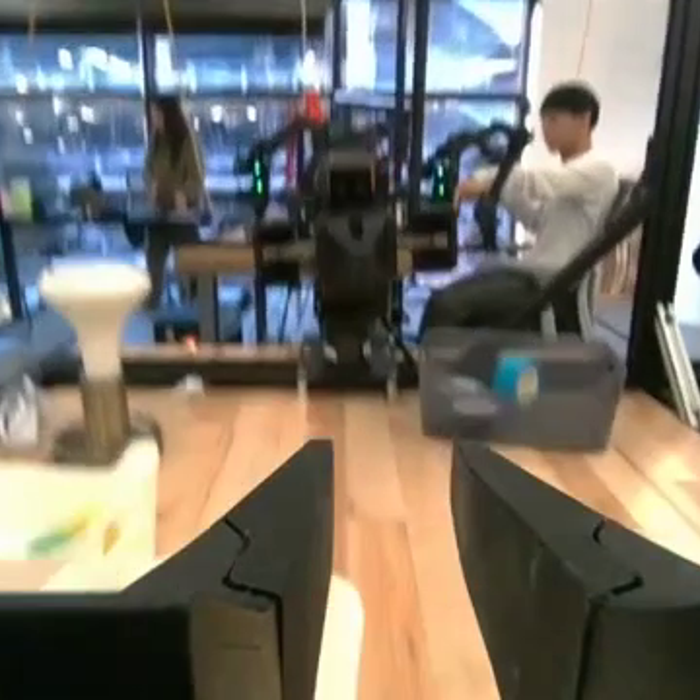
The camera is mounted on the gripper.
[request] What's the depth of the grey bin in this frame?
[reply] The grey bin lies at roughly 0.595 meters from the camera.
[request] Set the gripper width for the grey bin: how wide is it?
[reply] The width of the grey bin is 0.183 meters.
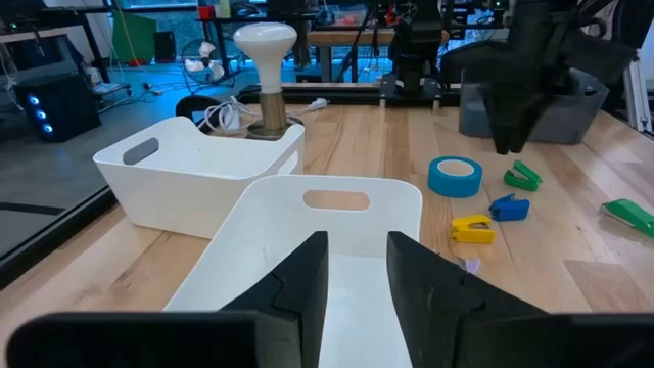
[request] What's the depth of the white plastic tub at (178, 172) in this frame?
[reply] The white plastic tub at (178, 172) lies at roughly 0.293 meters from the camera.
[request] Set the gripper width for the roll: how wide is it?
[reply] The width of the roll is 0.059 meters.
